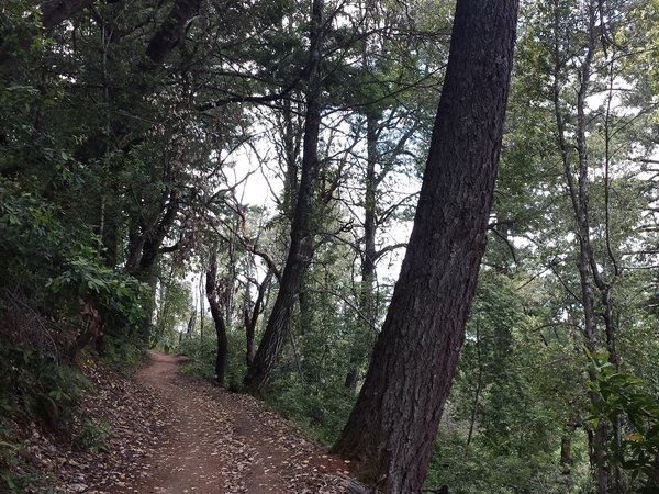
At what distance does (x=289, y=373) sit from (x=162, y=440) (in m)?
5.57

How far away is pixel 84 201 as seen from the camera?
6663mm

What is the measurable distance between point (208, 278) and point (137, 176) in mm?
6041

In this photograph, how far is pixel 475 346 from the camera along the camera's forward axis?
44.3 feet

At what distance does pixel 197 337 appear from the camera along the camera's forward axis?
2862 cm

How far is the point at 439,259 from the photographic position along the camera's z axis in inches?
181

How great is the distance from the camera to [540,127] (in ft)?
33.3

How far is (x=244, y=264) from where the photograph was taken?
1388cm

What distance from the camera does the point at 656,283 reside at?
50.8 ft

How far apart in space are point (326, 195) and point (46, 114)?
7.15 m

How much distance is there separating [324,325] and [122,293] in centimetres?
961

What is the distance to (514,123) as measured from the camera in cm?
1143

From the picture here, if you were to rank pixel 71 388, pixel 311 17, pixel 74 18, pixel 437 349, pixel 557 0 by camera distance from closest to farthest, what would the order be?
pixel 437 349
pixel 71 388
pixel 74 18
pixel 557 0
pixel 311 17

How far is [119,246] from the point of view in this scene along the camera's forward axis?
42.2ft

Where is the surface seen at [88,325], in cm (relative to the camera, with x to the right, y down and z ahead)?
(-347, 113, 796)

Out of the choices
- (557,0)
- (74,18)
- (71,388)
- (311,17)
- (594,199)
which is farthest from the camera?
(594,199)

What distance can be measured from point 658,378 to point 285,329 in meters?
8.17

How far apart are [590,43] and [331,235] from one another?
21.7ft

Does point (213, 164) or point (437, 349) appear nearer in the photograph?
point (437, 349)

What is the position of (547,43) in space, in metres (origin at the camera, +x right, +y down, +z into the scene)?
(4.04, -3.77, 9.70)

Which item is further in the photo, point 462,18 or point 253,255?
point 253,255

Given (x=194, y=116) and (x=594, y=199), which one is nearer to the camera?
(x=194, y=116)

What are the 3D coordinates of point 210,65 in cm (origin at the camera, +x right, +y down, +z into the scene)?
(-250, -384, 1149)
